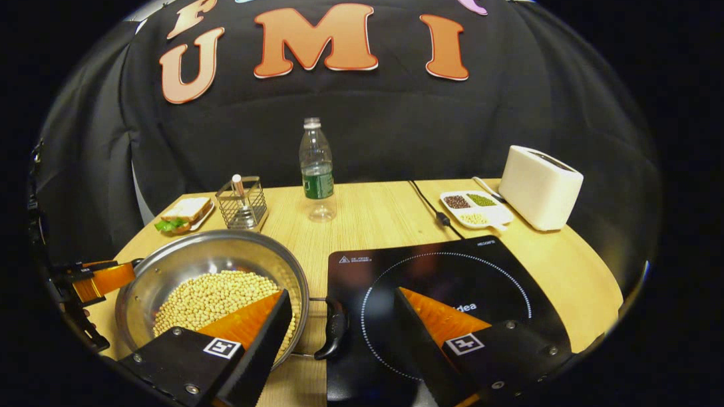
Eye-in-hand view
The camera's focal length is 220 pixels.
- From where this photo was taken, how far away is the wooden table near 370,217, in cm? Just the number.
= 48.4
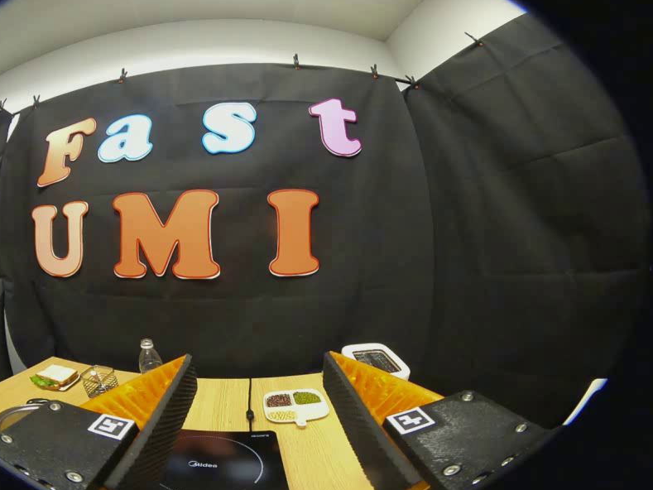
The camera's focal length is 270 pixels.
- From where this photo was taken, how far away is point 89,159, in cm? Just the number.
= 63.5
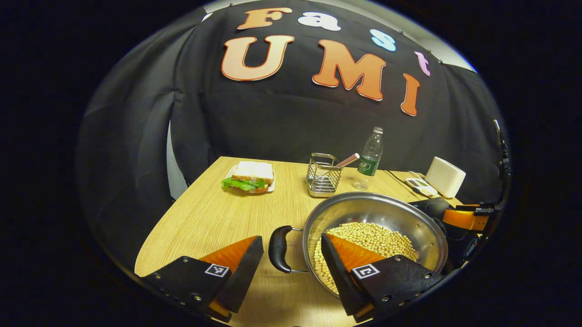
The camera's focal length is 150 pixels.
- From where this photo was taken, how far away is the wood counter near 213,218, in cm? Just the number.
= 24.1
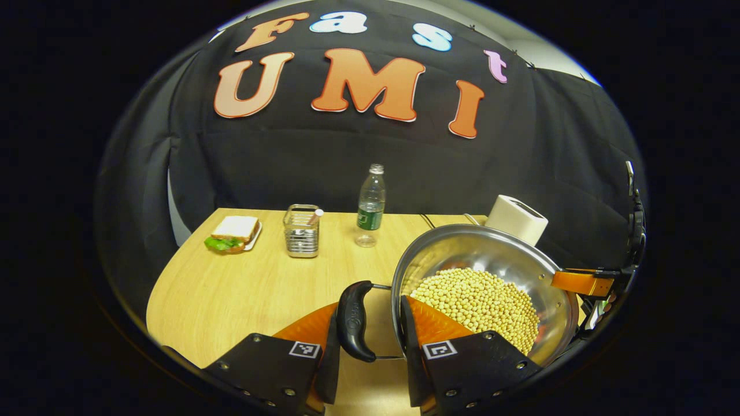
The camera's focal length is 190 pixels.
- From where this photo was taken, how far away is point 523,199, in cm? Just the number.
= 83.3
